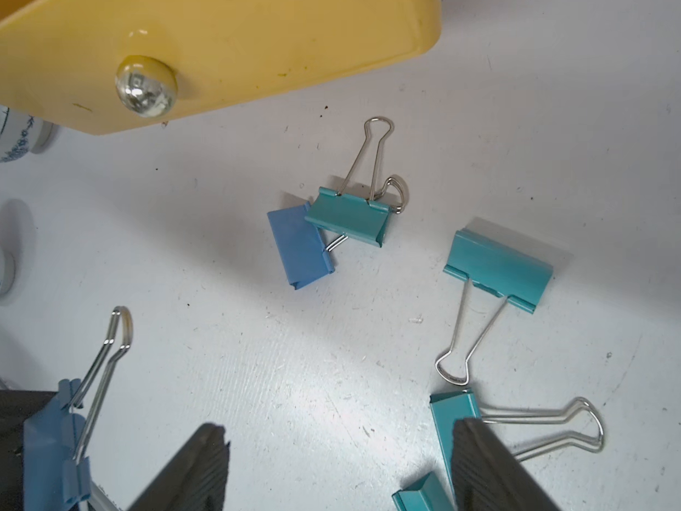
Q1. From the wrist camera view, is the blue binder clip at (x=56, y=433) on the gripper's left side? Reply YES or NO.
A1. YES

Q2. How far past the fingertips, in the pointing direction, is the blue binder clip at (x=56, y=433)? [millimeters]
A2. 38 mm

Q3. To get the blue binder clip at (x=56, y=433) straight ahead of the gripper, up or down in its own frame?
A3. down

